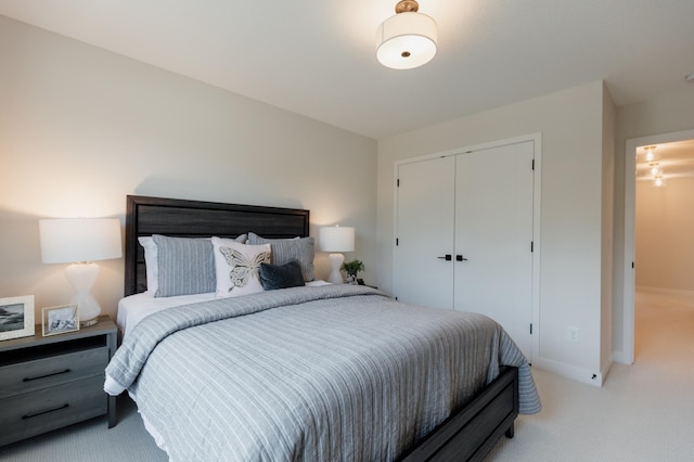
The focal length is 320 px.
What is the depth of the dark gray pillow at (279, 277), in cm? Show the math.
Endpoints: (259, 277), (302, 273)
True span ≈ 32.4 cm
Span in the image = √((302 - 259)² + (277 - 273)²) = 43 px
Distance from the camera = focal length × true span / span in the image = 320 × 32.4 / 43 = 241.1 cm
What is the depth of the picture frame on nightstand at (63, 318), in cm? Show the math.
Endpoints: (41, 320), (79, 320)
True span ≈ 21.8 cm
Span in the image = 79 - 41 = 38 px
Distance from the camera = focal length × true span / span in the image = 320 × 21.8 / 38 = 183.6 cm
